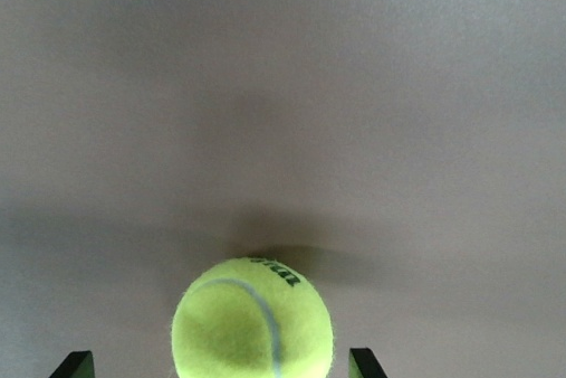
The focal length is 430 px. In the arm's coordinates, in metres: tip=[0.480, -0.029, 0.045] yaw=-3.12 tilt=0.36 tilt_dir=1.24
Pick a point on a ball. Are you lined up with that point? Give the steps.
Ball: pixel (253, 339)
Spot straight below the gripper: (222, 357)
Error right in the picture ≈ 0.013 m
Error up in the picture ≈ 0.013 m
Picture right, in the arm's axes = (cos(yaw), sin(yaw)) = (cos(-3.12), sin(-3.12)) = (-1.000, -0.022)
Picture up, in the arm's axes = (-sin(yaw), cos(yaw)) = (0.022, -1.000)
Move = error right · picture right + error up · picture up = 0.013 · (-1.000, -0.022) + 0.013 · (0.022, -1.000) = (-0.013, -0.013) m
New position = tip + move = (0.480, -0.029) + (-0.013, -0.013) = (0.467, -0.042) m
Length of the move = √((-0.013)² + (-0.013)²) = 0.018 m
Lined up (within 0.02 m)? 0.018 < 0.02, so yes
